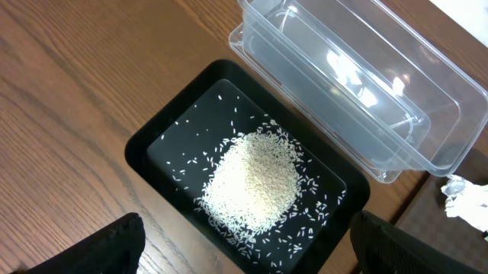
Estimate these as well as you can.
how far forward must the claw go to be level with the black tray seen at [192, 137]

23.5 cm

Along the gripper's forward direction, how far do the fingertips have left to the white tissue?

19.7 cm

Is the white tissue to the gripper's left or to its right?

right

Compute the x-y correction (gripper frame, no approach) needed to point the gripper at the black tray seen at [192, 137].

7.3 cm to the left and 7.8 cm down

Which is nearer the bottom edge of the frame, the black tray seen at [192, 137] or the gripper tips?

the gripper tips

